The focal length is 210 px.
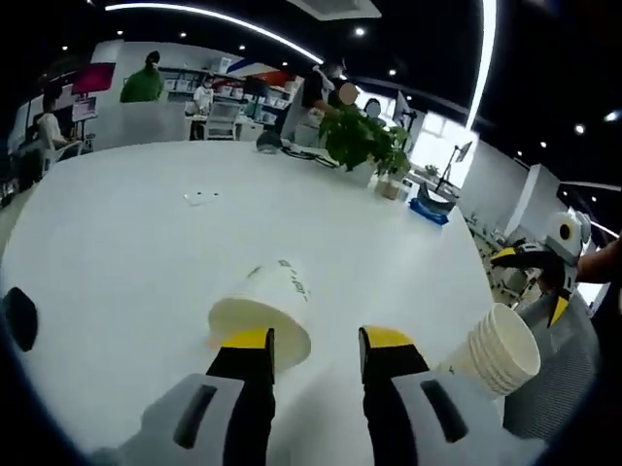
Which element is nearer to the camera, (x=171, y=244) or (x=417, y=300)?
(x=171, y=244)

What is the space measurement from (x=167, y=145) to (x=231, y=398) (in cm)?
85.8

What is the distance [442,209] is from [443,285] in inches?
18.40

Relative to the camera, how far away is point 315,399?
11.9 cm

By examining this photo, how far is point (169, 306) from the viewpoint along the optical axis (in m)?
0.144

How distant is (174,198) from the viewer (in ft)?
0.975

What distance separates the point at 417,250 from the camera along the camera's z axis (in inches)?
16.16

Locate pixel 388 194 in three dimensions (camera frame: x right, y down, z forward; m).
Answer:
(0.280, -0.146, 0.752)

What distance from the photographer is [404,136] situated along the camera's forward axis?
2.183ft

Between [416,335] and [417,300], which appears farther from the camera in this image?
[417,300]

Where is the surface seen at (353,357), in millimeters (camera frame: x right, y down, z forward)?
(35, 116, 163)

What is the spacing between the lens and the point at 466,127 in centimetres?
370.9

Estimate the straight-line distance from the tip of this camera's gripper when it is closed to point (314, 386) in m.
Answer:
0.072

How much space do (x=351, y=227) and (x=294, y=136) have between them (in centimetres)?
115.6

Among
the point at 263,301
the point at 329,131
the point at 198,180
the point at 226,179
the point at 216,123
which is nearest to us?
the point at 263,301

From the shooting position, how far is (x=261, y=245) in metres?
0.271

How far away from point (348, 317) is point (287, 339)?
108 millimetres

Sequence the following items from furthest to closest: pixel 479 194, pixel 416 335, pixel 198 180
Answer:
1. pixel 479 194
2. pixel 198 180
3. pixel 416 335

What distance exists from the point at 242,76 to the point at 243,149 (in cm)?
540.9

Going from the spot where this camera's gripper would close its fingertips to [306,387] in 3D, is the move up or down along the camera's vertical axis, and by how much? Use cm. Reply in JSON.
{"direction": "down", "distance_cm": 7.1}

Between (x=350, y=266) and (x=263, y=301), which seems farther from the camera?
(x=350, y=266)

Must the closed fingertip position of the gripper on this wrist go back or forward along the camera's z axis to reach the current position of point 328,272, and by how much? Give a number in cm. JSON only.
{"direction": "forward", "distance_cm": 14.0}

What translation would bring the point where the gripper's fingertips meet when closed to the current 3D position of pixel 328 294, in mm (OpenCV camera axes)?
(17, 21, 104)

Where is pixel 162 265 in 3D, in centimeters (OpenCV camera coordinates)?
(-16.7, 3.6, 17.8)

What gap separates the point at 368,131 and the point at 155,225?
645 millimetres

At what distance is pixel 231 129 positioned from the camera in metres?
2.516

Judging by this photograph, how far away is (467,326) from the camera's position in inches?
9.13
